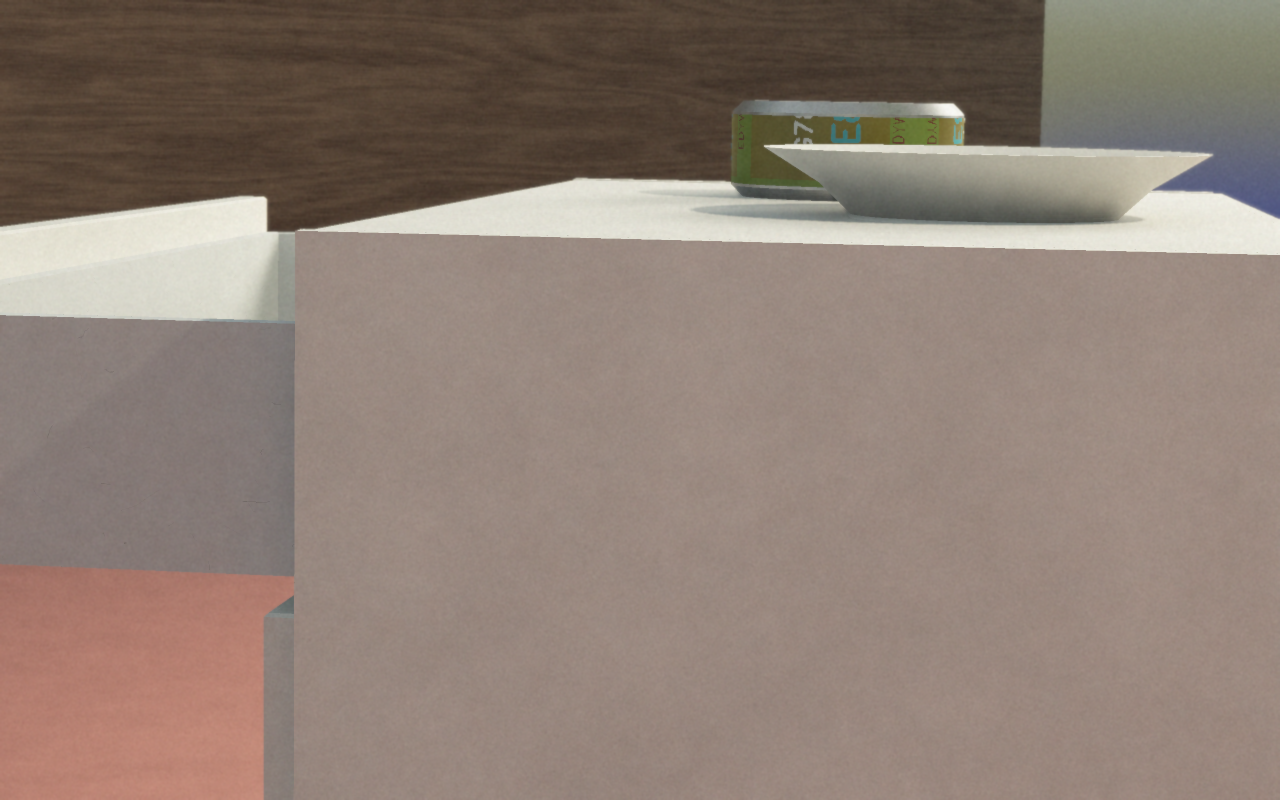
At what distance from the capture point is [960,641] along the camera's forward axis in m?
0.670

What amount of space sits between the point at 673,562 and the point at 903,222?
0.166 m

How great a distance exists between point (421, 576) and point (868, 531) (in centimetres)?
11.6

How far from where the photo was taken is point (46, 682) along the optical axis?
2256mm

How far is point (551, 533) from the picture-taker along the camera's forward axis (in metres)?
0.682

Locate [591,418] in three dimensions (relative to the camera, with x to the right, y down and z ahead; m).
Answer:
(-0.012, 0.005, 0.677)

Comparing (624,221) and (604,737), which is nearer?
(604,737)

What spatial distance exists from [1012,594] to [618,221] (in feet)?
0.575

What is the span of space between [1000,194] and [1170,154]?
0.321 feet

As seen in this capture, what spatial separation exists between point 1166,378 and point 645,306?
131 mm

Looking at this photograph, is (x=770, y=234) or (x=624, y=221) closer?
(x=770, y=234)

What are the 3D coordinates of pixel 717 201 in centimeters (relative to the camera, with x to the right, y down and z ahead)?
(2.7, -6.9, 92.6)

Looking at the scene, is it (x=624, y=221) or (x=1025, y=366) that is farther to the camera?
(x=624, y=221)

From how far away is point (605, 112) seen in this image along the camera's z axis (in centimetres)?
532.5

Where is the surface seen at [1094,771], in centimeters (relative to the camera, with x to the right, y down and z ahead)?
(11.5, 9.4, 66.9)

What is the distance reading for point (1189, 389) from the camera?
656 mm

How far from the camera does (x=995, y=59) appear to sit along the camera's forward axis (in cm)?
627.7

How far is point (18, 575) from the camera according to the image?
274.3cm

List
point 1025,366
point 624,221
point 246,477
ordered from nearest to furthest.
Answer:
point 1025,366 → point 246,477 → point 624,221

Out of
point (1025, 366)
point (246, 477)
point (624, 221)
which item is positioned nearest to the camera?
point (1025, 366)

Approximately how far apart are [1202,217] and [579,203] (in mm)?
205

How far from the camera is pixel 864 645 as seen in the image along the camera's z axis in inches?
26.53

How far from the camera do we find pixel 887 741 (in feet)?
2.217
